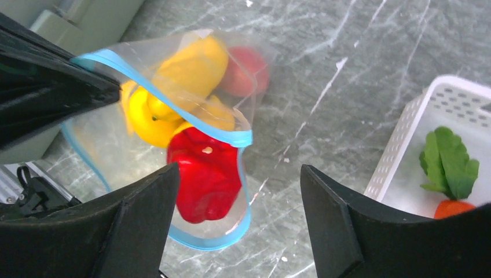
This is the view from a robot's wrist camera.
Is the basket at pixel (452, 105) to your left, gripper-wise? no
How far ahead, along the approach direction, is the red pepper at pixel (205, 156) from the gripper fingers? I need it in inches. 1.7 in
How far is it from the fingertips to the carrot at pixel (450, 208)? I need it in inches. 11.7 in
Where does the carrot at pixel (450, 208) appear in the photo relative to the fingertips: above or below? below
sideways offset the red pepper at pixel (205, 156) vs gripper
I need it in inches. 1.3 in left
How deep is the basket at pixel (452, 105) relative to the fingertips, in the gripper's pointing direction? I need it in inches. 5.7 in
